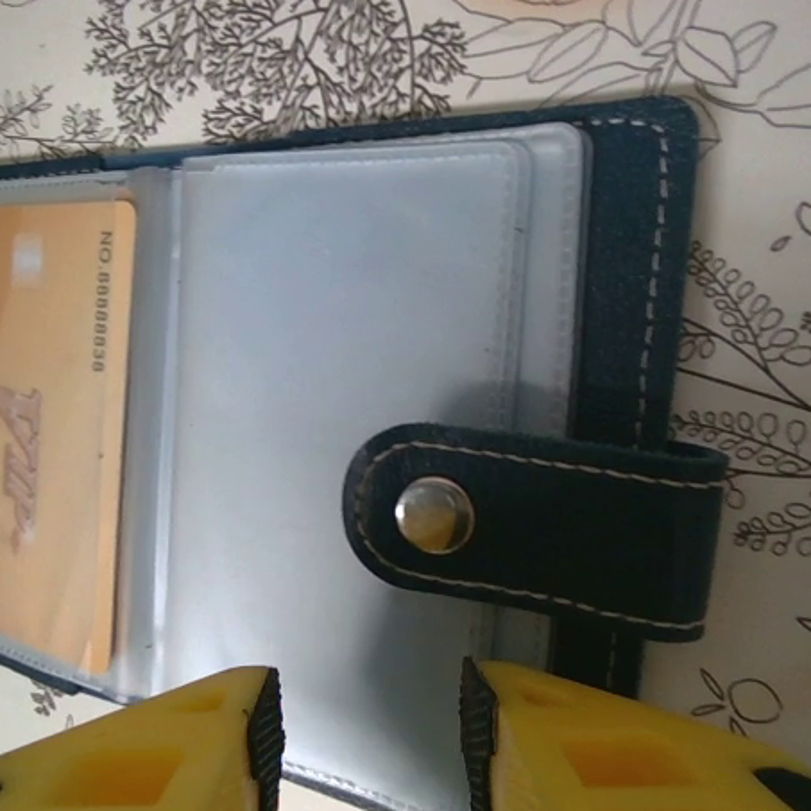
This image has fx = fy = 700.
The along-axis distance from the fingertips to the orange VIP credit card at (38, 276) works out to 0.065 m.
To be in line with the orange VIP credit card, the fingertips should slide 0.063 m left.
In the wrist view, the vertical jog that puts the tool tip in line with the orange VIP credit card is 0.042 m up.
